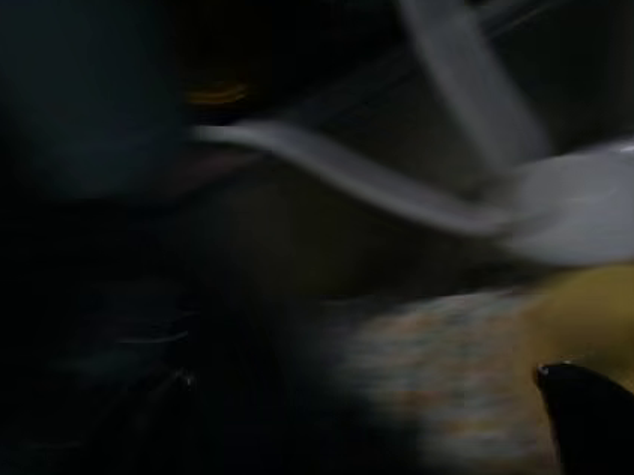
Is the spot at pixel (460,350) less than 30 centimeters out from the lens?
No
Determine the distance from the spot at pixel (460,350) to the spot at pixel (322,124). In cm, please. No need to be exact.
Just about 19 centimeters.
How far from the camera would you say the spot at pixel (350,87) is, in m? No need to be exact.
Roughly 0.41 meters from the viewpoint.
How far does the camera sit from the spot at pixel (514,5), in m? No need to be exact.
Roughly 0.46 meters.
